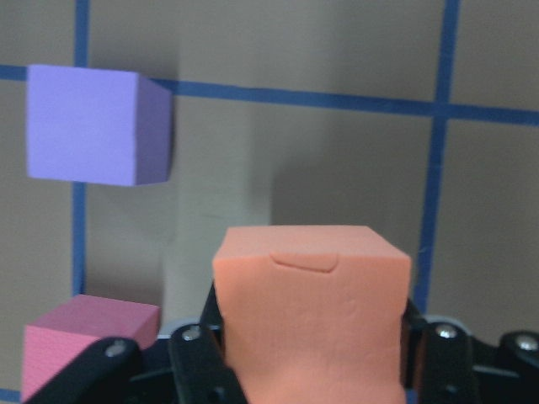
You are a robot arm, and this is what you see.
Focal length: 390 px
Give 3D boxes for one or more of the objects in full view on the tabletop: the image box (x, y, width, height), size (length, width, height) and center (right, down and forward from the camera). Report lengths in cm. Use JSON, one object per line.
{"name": "purple cube", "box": [27, 65, 145, 121], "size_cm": [6.1, 6.0, 6.2], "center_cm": [-9.7, -4.2, 23.9]}

